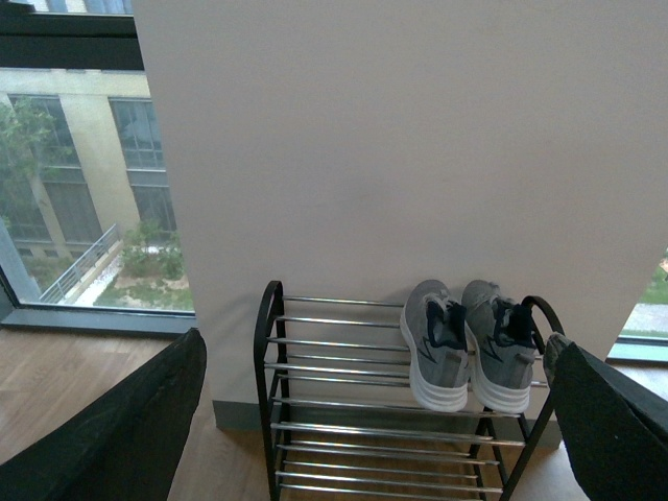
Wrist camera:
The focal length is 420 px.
### What distance separates the shoes at pixel <437, 350> from the camera (cm)? A rough figure will do.
57 centimeters

### What's the camera depth reading for the spot at <303, 119> (cm)? A rough figure will do.
61 centimeters

### So how far away from us is the spot at <275, 170> in this picture (cm)? A rough figure will do.
65 centimeters

### the camera and the spot at <387, 174> more than 30 centimeters apart? (Y/N)
Y

### Relative to the camera, is the spot at <590, 84> nearer than the spot at <304, 232>? (Y/N)
Y

### What depth would a depth sensor at the camera report for the spot at <353, 158> (cm)? A rough figure will do.
64 centimeters

### Quick check: how far is the shoes at pixel <437, 350> from the spot at <275, 170> (cm)? A rough figure will do.
36 centimeters

### Give me the depth of the spot at <546, 198>. (Unit: cm) A rough figure will do.
65 centimeters

